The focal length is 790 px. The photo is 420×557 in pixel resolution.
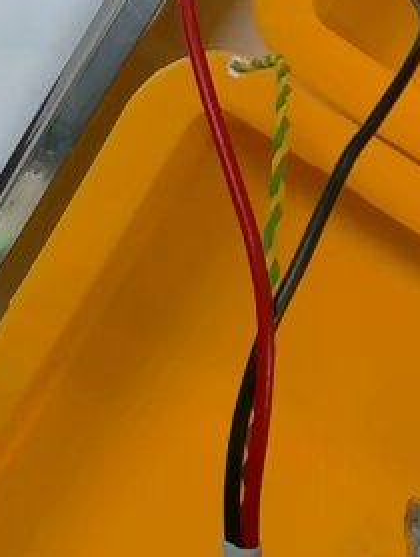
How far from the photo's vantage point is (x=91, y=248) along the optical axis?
0.709 ft

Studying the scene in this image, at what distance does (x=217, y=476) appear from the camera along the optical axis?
300 millimetres

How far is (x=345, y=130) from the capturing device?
0.202m

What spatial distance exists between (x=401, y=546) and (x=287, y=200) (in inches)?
5.44

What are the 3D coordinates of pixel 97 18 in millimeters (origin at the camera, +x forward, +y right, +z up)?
(261, -38, 87)

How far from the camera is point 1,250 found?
10.14 inches

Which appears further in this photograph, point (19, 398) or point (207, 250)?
point (207, 250)

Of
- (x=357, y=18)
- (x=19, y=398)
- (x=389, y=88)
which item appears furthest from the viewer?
(x=357, y=18)

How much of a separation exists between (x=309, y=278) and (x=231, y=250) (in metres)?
0.029

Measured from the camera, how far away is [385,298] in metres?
0.278

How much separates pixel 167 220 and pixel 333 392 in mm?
86

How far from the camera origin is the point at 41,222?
281mm

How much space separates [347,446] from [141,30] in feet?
0.537

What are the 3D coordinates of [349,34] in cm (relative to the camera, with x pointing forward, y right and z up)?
(25.8, 4.6, 8.2)

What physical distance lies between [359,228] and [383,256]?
1.3 cm

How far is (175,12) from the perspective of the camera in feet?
0.863

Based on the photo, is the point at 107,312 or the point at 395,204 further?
the point at 107,312

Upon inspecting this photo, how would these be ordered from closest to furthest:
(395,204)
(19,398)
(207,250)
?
(395,204), (19,398), (207,250)

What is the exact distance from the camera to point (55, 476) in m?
0.306

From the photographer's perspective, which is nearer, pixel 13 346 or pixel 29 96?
pixel 13 346

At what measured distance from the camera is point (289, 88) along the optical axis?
19.9 cm

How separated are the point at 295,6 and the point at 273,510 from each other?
0.188 m

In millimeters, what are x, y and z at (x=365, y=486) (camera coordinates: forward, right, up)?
(295, 58, -77)
